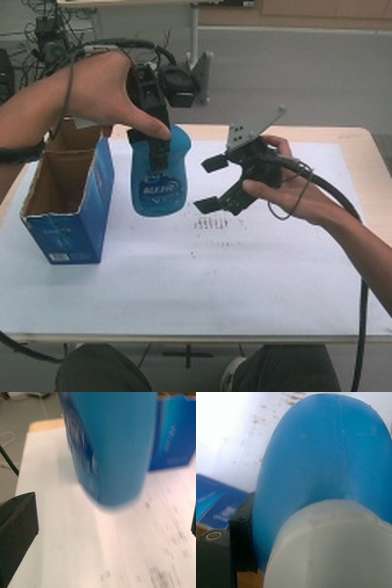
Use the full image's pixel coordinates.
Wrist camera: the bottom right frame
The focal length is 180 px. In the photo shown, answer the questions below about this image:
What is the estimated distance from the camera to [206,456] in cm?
38.2

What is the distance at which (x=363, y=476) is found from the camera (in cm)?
7.2

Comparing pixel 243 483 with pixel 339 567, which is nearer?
pixel 339 567

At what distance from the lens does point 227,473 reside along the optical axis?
1.274 feet

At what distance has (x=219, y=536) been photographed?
0.266ft

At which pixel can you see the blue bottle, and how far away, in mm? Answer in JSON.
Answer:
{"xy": [329, 461], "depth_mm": 74}

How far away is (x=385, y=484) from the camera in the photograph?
0.075 meters

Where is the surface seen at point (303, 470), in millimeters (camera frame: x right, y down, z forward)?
(4, -8, 75)

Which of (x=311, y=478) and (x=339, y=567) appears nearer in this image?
(x=339, y=567)

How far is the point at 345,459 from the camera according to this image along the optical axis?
7.3cm

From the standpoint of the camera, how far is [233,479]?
392mm

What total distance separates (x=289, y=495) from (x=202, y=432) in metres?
0.366

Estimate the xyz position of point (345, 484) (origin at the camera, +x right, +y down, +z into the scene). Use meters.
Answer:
(0.021, -0.002, 0.071)

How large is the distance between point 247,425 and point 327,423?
31.1cm

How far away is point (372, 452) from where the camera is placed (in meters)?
0.076

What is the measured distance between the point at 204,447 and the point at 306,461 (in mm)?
365

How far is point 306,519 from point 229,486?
36.2 cm

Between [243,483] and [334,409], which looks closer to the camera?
[334,409]
